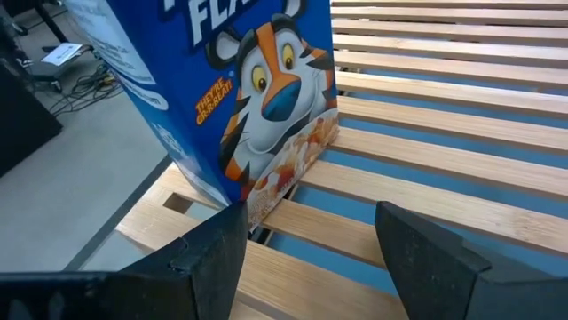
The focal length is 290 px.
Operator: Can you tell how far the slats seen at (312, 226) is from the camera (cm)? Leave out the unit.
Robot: 12.3
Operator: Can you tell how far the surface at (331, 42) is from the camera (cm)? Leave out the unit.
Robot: 11.8
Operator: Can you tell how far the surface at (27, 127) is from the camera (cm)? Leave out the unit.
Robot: 192.7
